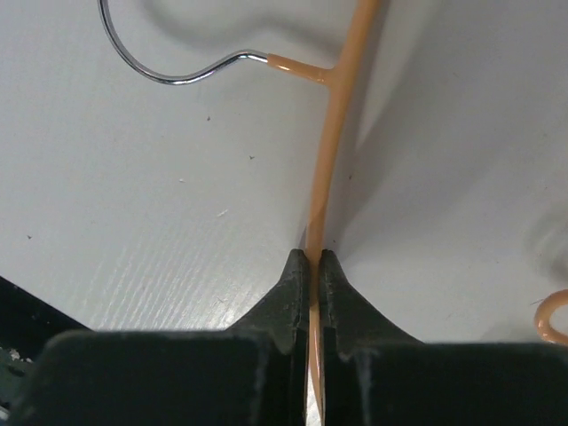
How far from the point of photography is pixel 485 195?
0.126 m

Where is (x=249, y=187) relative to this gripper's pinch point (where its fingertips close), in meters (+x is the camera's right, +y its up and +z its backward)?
(-0.026, 0.027, 0.000)

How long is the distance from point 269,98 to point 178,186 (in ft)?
0.171

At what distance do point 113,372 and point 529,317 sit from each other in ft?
0.496

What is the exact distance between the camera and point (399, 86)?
0.122 meters

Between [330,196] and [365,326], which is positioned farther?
[330,196]

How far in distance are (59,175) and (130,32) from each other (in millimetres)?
70

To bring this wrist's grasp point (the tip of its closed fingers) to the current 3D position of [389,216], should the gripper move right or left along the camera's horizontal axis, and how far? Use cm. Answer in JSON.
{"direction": "right", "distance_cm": 2.6}

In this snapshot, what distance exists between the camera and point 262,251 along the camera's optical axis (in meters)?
0.158

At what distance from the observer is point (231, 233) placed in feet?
0.521

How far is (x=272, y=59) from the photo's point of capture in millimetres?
130

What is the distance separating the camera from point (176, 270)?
0.172 metres

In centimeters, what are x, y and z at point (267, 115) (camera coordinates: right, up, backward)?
(-0.6, 3.5, -13.8)

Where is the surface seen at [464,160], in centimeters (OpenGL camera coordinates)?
(6.1, 1.8, -12.4)

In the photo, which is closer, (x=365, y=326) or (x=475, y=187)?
(x=365, y=326)

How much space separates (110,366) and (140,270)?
0.153 metres

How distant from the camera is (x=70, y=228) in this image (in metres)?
0.180

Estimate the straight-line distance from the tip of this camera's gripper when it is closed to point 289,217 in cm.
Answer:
1.8

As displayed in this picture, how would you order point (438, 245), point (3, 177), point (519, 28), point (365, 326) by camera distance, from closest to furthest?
1. point (365, 326)
2. point (519, 28)
3. point (438, 245)
4. point (3, 177)

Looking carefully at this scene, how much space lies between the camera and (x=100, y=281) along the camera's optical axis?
186mm

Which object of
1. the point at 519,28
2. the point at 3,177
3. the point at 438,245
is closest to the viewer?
the point at 519,28

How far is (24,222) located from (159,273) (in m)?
0.068

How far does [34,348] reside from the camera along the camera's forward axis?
21.4 centimetres

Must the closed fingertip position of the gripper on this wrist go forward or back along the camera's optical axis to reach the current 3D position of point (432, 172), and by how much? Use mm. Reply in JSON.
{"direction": "back", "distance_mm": 20}

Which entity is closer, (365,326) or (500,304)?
(365,326)

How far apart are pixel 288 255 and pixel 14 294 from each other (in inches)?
6.02

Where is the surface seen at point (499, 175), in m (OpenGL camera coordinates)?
(0.073, 0.013, -0.123)
